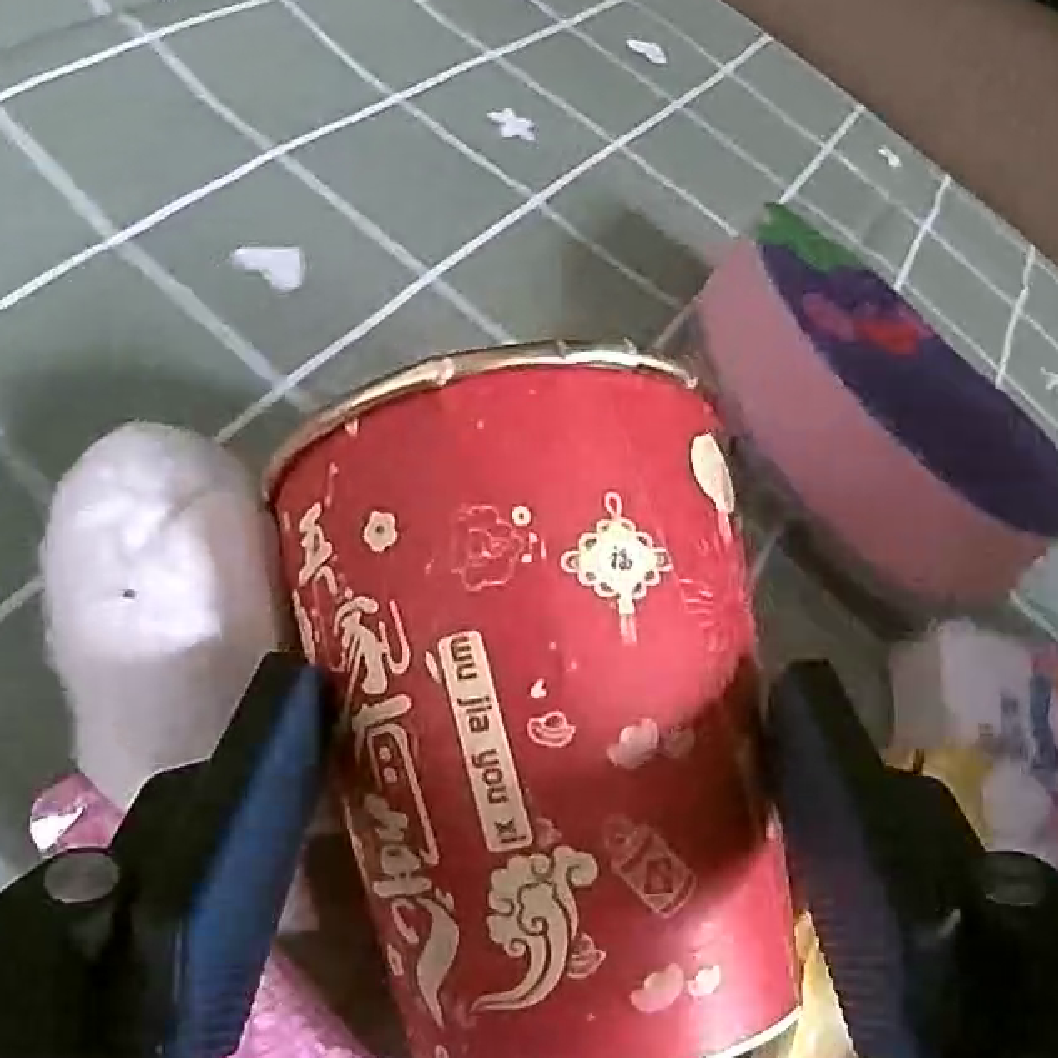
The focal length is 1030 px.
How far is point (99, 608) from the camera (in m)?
0.116
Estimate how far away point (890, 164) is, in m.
0.375
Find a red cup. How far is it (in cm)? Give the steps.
Pixel: (506, 534)
Endpoints: (335, 763), (755, 679)
Size in pixels = sqrt((755 - 335)**2 + (763 - 679)**2) = 428 px
True size ~ 4.8 cm
Distance = focal length * true size / size in pixels = 1030 * 4.8 / 428 = 11.6 cm
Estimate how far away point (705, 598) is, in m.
0.111
